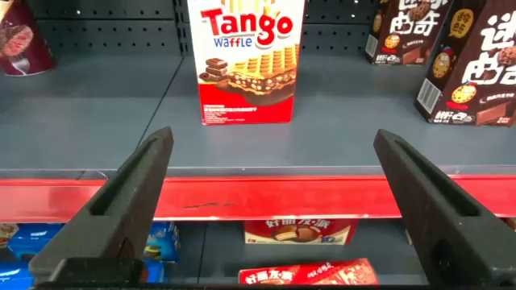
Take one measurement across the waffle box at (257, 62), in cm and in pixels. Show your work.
Actual size: about 9.7 cm
Edge pixels: (195, 62), (298, 62)
Size in pixels = 298 - 195 = 103 px
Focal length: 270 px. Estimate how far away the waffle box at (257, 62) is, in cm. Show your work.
Distance from the camera = focal length * actual size / size in pixels = 270 * 9.7 / 103 = 25.4 cm
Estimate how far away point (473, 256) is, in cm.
6.6
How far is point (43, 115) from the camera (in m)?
0.310
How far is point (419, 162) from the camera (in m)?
0.100
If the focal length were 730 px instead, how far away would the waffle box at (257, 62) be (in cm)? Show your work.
Distance from the camera = focal length * actual size / size in pixels = 730 * 9.7 / 103 = 68.7 cm
